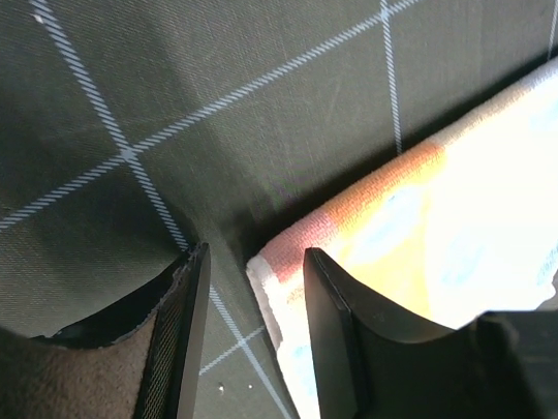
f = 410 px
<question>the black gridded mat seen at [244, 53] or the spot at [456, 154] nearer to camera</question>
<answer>the black gridded mat seen at [244, 53]</answer>
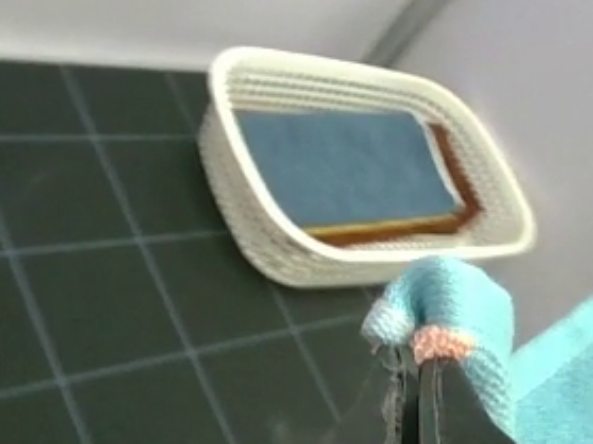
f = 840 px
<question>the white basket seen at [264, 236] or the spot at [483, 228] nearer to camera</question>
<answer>the white basket seen at [264, 236]</answer>
